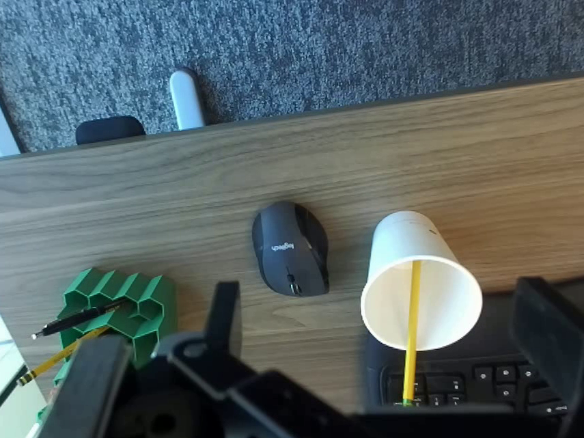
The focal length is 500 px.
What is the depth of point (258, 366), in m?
0.577
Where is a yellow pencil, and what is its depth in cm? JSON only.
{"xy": [412, 322], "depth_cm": 41.5}
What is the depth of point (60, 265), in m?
0.543
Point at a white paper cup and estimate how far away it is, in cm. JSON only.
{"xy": [408, 240], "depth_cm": 40.6}
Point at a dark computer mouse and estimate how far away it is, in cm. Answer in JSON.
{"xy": [290, 241], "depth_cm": 45.2}
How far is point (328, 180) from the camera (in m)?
0.463
